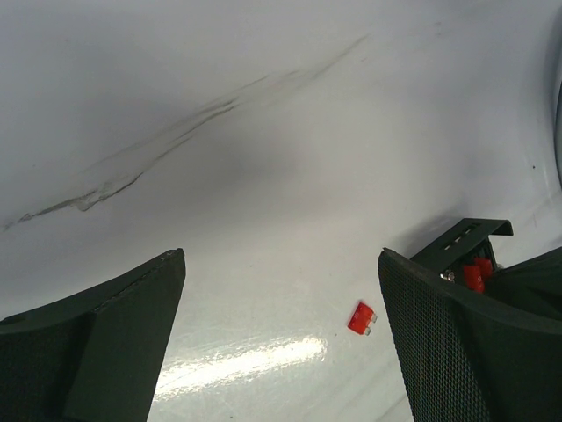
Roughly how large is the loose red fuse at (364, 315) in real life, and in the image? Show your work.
True size ~ 1.9 cm
Endpoints: (356, 332), (369, 306)
Size in the image = sqrt((369 - 356)**2 + (332 - 306)**2) = 29 px
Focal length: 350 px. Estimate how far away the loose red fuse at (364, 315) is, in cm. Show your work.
Distance from the camera = focal length * true size / size in the image = 350 * 1.9 / 29 = 22.9 cm
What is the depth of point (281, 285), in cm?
20.6
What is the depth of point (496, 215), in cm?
29.2
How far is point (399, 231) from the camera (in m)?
0.244
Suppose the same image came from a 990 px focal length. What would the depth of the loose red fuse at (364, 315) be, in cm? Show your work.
Distance from the camera = focal length * true size / size in the image = 990 * 1.9 / 29 = 64.9 cm
